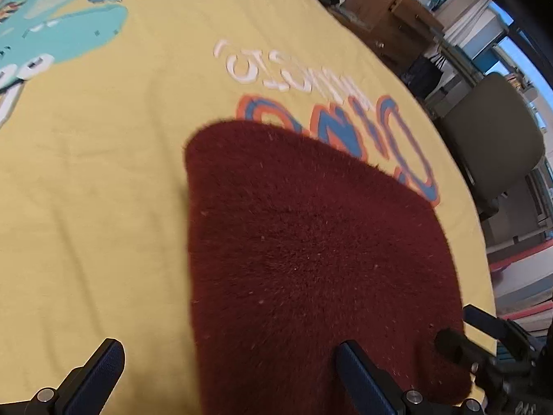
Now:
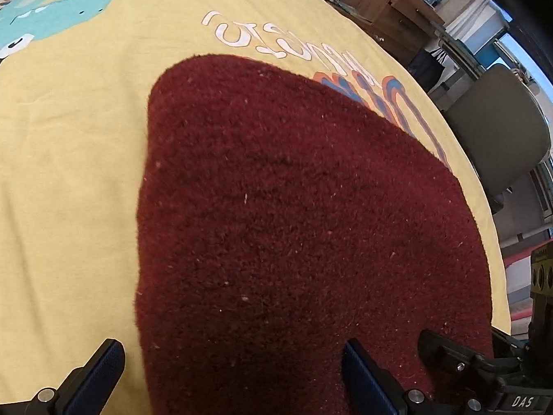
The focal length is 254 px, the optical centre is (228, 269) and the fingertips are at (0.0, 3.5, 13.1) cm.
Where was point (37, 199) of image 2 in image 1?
[91, 228]
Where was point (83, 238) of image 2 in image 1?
[135, 260]
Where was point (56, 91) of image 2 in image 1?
[91, 125]
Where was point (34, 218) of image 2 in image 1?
[90, 244]
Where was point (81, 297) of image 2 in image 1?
[135, 305]
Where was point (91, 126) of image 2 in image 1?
[130, 164]
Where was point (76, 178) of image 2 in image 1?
[123, 211]
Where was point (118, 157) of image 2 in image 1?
[157, 194]
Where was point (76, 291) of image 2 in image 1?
[131, 301]
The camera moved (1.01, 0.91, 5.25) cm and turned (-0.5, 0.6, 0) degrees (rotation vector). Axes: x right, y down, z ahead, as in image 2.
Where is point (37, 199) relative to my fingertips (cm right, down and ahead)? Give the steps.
Same point in image 1: (91, 228)
Lens distortion: too large to triangulate
Estimated depth ≈ 12.0 cm
Right of the camera ≈ -11.8 cm
Down from the camera ≈ -4.3 cm
Offset = (right, down, depth) - fingertips = (-11.8, -4.3, 12.0) - (0.0, 3.5, 13.1) = (-11.8, -7.8, -1.1) cm
If I closed now, would that point be between the fingertips? no
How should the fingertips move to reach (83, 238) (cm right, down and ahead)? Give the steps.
Same point in image 1: (135, 260)
Lens distortion: too large to triangulate
Estimated depth ≈ 12.3 cm
Right of the camera ≈ -8.0 cm
Down from the camera ≈ -1.7 cm
Offset = (right, down, depth) - fingertips = (-8.0, -1.7, 12.3) - (0.0, 3.5, 13.1) = (-8.0, -5.2, -0.8) cm
If I closed now, would that point be between the fingertips? no
